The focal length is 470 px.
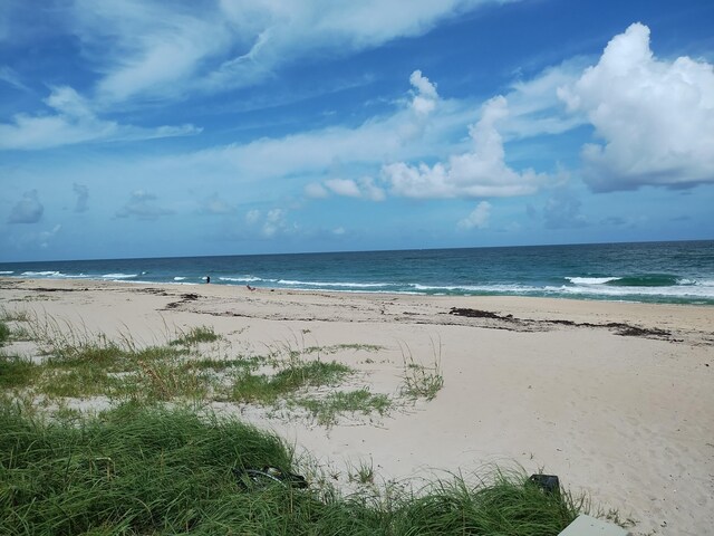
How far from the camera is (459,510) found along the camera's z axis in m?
3.50

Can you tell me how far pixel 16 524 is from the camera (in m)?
3.04

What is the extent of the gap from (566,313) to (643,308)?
5174 mm

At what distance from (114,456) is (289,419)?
2721mm

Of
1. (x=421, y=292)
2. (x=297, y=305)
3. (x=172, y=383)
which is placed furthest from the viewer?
(x=421, y=292)

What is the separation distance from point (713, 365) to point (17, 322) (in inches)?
761

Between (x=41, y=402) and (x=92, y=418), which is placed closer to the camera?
(x=92, y=418)

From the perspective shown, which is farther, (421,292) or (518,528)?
(421,292)

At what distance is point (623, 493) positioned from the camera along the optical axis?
482cm

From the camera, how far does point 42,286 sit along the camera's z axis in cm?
3953

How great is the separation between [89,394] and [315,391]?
344 cm

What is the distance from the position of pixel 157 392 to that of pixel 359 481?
3.74 meters

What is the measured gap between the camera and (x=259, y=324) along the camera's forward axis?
15.9 metres

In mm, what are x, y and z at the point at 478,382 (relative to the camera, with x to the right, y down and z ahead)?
(2315, 2187, 8953)

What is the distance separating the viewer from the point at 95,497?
3303mm

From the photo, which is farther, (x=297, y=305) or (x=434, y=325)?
(x=297, y=305)

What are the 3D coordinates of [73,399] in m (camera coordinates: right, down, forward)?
(-4.22, 1.95, 6.96)

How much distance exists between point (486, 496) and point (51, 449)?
144 inches

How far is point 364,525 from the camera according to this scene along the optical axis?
3328mm

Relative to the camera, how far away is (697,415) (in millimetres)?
7297

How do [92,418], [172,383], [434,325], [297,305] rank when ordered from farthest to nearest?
1. [297,305]
2. [434,325]
3. [172,383]
4. [92,418]

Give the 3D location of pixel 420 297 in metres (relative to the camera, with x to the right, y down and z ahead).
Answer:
(4.23, 1.98, 31.41)

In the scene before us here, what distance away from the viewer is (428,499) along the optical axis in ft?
12.0
